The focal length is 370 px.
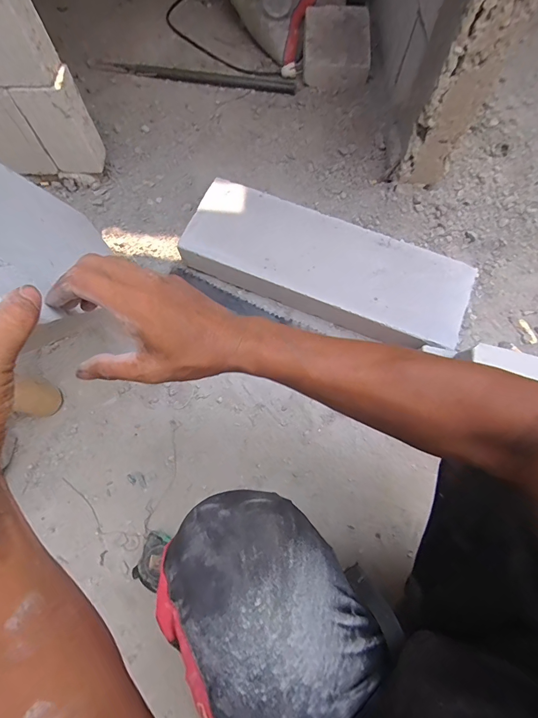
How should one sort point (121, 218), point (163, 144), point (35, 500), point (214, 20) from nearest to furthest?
point (35, 500) < point (121, 218) < point (163, 144) < point (214, 20)

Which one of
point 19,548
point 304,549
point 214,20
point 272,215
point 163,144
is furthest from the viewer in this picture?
point 214,20

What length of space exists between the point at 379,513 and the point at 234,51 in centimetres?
139.8

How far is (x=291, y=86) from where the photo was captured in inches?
43.47

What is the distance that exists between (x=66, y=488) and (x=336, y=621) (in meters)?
0.58

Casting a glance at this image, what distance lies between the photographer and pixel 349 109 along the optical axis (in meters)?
1.06

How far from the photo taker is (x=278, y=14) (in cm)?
109.3

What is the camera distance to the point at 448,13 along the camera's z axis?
26.90 inches

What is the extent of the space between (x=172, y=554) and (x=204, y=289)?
26.06 inches

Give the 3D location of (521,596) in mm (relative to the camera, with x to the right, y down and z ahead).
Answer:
(222, 208, 320)

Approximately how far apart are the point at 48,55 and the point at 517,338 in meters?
1.11

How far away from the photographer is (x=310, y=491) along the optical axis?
67.0 cm

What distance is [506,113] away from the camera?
1.06 metres

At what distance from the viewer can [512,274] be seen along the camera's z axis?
2.832 ft

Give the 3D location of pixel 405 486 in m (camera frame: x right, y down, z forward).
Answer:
(0.260, 0.241, 0.694)

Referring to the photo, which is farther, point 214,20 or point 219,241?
point 214,20

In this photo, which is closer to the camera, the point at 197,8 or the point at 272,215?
the point at 272,215

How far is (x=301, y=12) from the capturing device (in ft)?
3.63

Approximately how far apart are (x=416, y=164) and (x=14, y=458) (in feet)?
3.50

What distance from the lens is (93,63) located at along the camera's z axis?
1139mm

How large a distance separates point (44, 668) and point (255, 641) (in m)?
0.12

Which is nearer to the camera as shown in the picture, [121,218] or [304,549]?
[304,549]

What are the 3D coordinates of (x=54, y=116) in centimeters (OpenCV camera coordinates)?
(-45.2, -51.0, 76.8)
